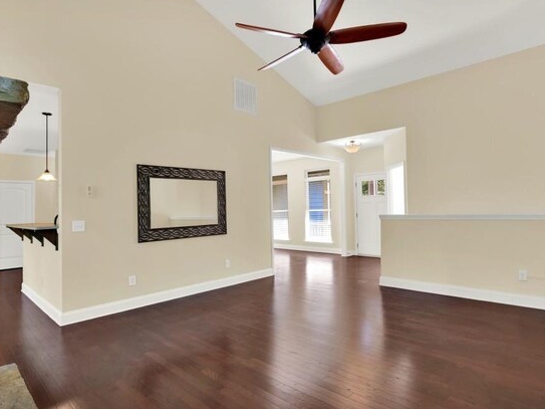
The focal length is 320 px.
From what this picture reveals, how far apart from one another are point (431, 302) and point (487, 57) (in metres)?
3.75

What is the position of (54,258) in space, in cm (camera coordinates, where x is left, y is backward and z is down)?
(262, -380, 65)

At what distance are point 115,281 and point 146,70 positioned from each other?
2799mm

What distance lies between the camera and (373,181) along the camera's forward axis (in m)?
8.19

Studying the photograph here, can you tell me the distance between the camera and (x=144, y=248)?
426cm

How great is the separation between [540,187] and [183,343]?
16.8 ft

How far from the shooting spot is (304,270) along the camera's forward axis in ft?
21.4

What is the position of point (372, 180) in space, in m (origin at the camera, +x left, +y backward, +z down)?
(-2.51, -8.20, -0.60)

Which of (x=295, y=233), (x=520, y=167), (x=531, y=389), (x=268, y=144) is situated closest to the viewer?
(x=531, y=389)

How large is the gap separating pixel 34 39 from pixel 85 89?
65cm

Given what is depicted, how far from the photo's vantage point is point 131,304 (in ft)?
13.5

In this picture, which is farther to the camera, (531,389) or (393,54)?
(393,54)

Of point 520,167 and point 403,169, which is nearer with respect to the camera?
point 520,167

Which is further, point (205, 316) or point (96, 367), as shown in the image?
point (205, 316)

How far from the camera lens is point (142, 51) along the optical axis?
14.0 ft

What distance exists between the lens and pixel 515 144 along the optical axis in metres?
4.84

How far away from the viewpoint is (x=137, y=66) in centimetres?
422

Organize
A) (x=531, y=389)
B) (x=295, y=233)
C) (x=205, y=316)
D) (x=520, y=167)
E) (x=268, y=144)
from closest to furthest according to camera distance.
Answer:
(x=531, y=389) < (x=205, y=316) < (x=520, y=167) < (x=268, y=144) < (x=295, y=233)

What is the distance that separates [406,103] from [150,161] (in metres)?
4.46

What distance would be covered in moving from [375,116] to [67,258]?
18.1ft

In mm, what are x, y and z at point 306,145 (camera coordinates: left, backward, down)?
(-711, -6854, -1248)

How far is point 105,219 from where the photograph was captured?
3908mm

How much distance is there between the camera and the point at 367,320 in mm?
3663
